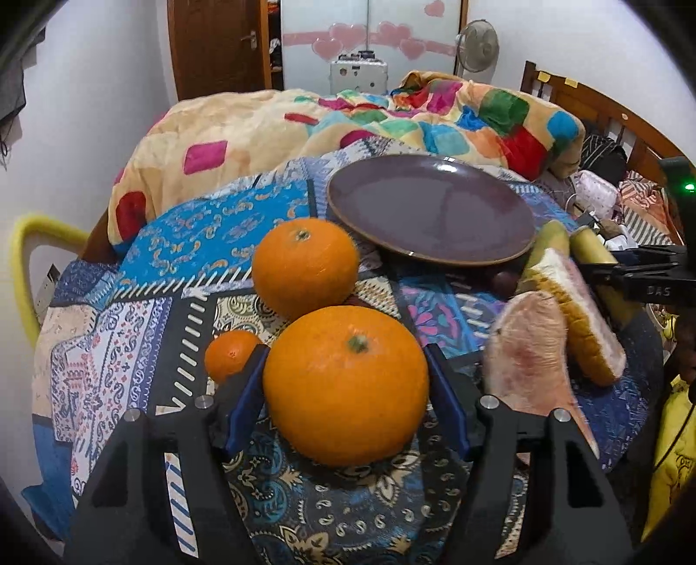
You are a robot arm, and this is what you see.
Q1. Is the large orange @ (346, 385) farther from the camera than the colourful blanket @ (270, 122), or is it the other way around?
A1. the colourful blanket

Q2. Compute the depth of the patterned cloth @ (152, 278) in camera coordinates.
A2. ~7.1 in

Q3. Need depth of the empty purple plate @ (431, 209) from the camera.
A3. ~9.1 in

